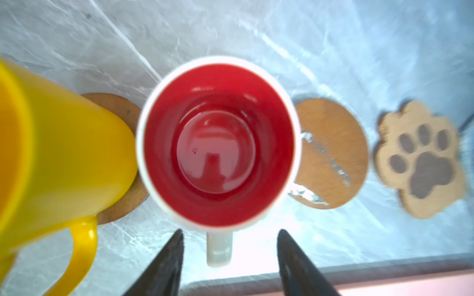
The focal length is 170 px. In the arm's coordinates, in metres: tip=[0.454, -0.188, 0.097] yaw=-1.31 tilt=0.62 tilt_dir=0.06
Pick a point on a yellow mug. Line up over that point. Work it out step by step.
Yellow mug: pixel (51, 143)
Where the gripper would land: (219, 210)
Gap right in the image ≈ -0.070 m
Gap up in the image ≈ 0.047 m
Image right, in the arm's axes = (cos(yaw), sin(yaw)) = (cos(-1.31), sin(-1.31)) = (0.258, -0.966)
Image up, in the arm's axes = (-sin(yaw), cos(yaw)) = (0.966, 0.258)
Move = gap right × image right + gap up × image up = -0.070 × (0.258, -0.966) + 0.047 × (0.966, 0.258) = (0.027, 0.080) m
New position = tip + move = (0.454, -0.188) + (0.027, 0.080) = (0.481, -0.108) m
Length of the move = √(0.027² + 0.080²) = 0.084 m
Lined up before the move (within 0.02 m)? 0.084 ≥ 0.02, so no
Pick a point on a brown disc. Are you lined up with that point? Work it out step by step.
Brown disc: pixel (331, 153)
Where the gripper would land: (219, 210)
Gap right in the image ≈ 0.116 m
Gap up in the image ≈ 0.052 m
Image right, in the arm's axes = (cos(yaw), sin(yaw)) = (cos(-1.31), sin(-1.31)) = (0.258, -0.966)
Image up, in the arm's axes = (-sin(yaw), cos(yaw)) = (0.966, 0.258)
Move = gap right × image right + gap up × image up = 0.116 × (0.258, -0.966) + 0.052 × (0.966, 0.258) = (0.080, -0.099) m
New position = tip + move = (0.454, -0.188) + (0.080, -0.099) = (0.534, -0.287) m
Length of the move = √(0.080² + (-0.099)²) = 0.127 m
Lined up (within 0.02 m)? 0.127 ≥ 0.02, so no
